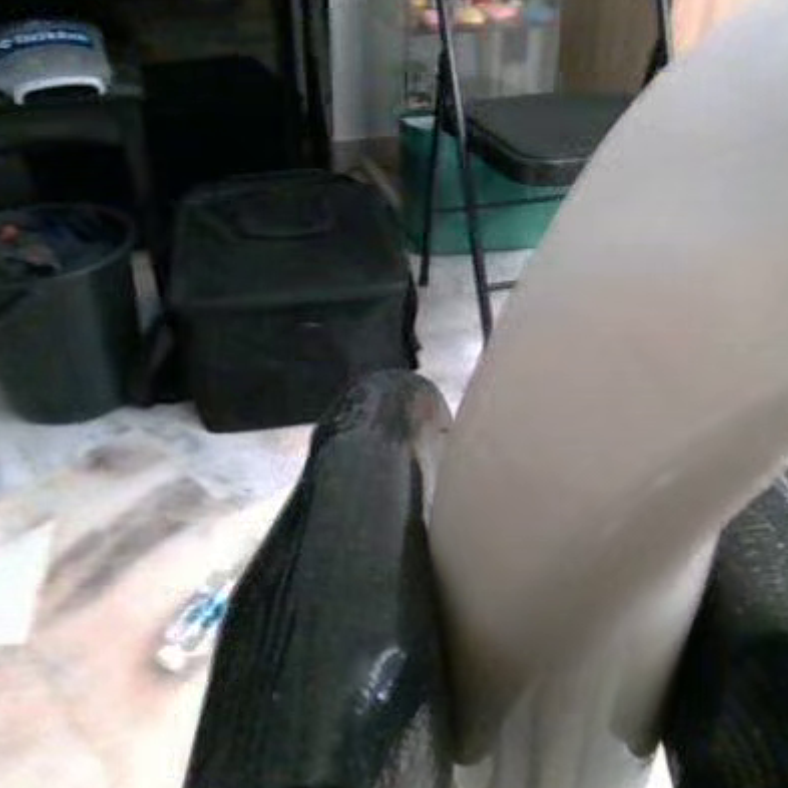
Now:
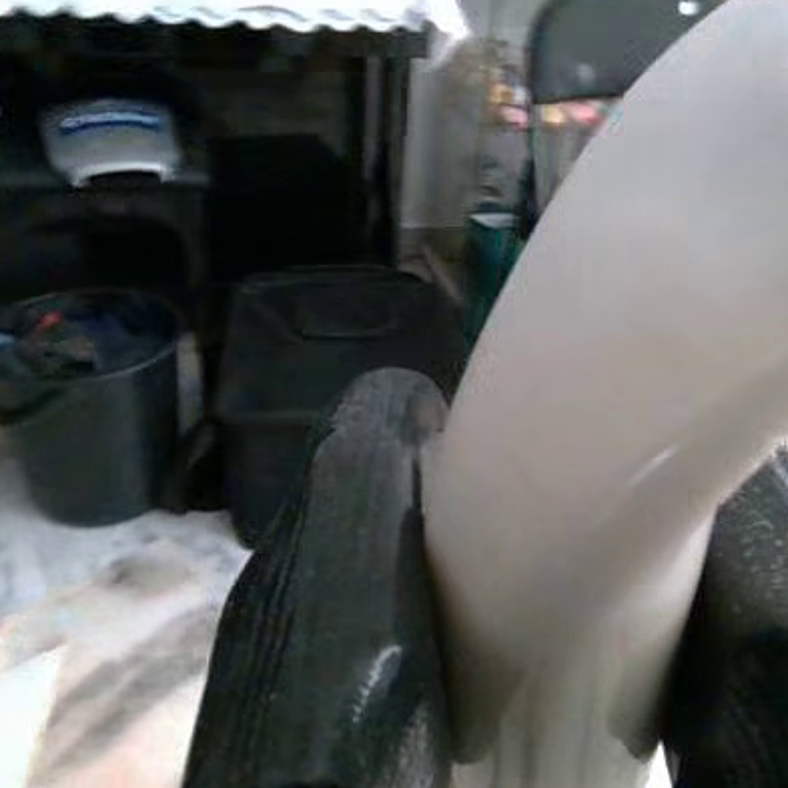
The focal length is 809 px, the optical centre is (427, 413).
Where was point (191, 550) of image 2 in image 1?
[160, 436]
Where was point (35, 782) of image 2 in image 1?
[38, 626]
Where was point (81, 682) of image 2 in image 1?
[70, 548]
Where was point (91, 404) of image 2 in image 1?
[53, 303]
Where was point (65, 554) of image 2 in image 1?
[45, 448]
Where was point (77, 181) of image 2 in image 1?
[18, 98]
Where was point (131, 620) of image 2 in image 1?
[110, 496]
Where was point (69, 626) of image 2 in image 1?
[55, 505]
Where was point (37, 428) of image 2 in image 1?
[6, 329]
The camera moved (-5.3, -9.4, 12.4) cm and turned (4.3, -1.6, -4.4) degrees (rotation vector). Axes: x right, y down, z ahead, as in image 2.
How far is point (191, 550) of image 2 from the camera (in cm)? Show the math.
Same point in image 1: (160, 436)
Lens distortion: small
Without the rotation = (160, 436) rotated by (-4.3, 1.6, 4.4) degrees = (181, 477)
Disparity in y = 477 - 550 = -73 px
Pixels from centre = 477 - 413 = 64 px
Depth = (focal length * move down - pixels from centre * move ahead) / disparity = (809 * (-9.4) - 64 * 12.4) / (-73) = (-7604.6 - 793.6) / (-73) = -8398.2 / (-73) = 115.0 cm
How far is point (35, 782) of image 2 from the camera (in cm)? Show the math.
Same point in image 1: (38, 626)
Lens distortion: small
Without the rotation = (38, 626) rotated by (-4.3, 1.6, 4.4) degrees = (40, 659)
Disparity in y = 659 - 782 = -123 px
Pixels from centre = 659 - 413 = 246 px
Depth = (focal length * move down - pixels from centre * move ahead) / disparity = (809 * (-9.4) - 246 * 12.4) / (-123) = (-7604.6 - 3050.4) / (-123) = -10655 / (-123) = 86.6 cm
